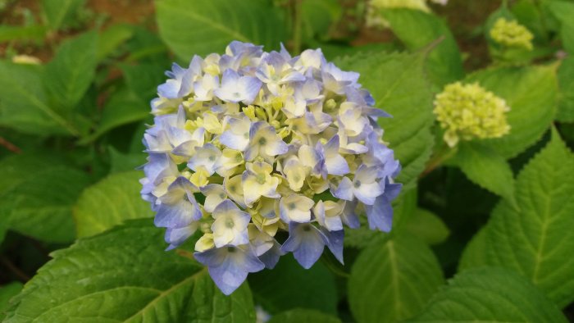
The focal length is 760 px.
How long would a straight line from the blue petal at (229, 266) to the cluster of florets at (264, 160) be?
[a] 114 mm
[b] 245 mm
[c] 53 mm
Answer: c
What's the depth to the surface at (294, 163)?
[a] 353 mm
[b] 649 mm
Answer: a
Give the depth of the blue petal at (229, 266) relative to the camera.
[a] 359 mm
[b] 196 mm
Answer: a
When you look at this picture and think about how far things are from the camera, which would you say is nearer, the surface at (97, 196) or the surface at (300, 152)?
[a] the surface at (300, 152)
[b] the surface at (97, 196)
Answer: a
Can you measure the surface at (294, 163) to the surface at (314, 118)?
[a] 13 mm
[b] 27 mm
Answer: b
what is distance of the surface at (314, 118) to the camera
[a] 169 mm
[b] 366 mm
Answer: b
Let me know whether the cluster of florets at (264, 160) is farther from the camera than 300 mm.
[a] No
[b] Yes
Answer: b
